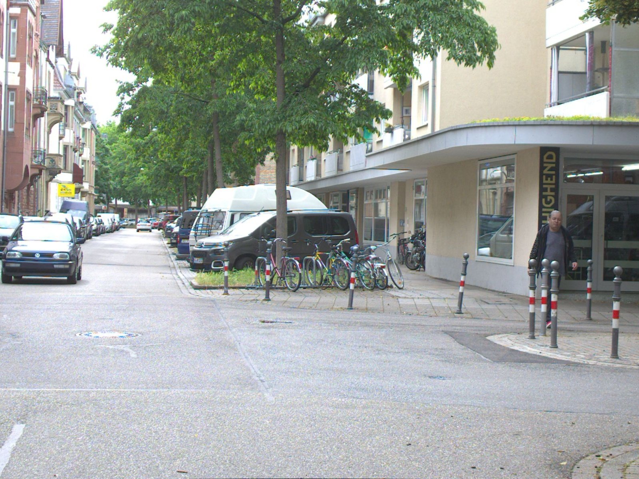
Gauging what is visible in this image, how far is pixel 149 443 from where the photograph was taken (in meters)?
8.75

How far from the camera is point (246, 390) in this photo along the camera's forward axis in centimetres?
1148

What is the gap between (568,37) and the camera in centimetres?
3685

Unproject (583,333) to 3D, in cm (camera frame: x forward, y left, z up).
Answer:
(1946, -374, -132)

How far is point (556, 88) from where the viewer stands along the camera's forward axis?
4261cm

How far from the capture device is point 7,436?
29.5ft

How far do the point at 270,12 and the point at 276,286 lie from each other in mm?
7103

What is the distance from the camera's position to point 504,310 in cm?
2443

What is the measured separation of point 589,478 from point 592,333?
11460mm

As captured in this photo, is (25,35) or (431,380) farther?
(25,35)

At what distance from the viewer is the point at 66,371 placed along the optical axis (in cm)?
1278

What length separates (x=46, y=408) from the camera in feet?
33.6

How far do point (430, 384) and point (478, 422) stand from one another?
2210mm

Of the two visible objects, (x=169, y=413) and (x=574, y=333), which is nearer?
(x=169, y=413)

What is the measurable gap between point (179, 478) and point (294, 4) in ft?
89.3

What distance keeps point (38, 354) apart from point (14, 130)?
5517cm

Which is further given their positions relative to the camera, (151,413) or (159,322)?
(159,322)

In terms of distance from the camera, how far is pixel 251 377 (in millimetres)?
12347

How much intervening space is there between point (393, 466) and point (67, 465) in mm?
1939

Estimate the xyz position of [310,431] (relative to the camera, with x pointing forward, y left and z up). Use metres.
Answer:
(9.40, 0.06, -1.31)

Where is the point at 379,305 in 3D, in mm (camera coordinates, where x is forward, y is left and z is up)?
(24613, -1072, -1176)

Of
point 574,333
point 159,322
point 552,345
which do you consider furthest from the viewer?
point 574,333

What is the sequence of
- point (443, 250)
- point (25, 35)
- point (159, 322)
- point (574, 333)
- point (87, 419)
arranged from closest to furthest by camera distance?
point (87, 419) < point (159, 322) < point (574, 333) < point (443, 250) < point (25, 35)
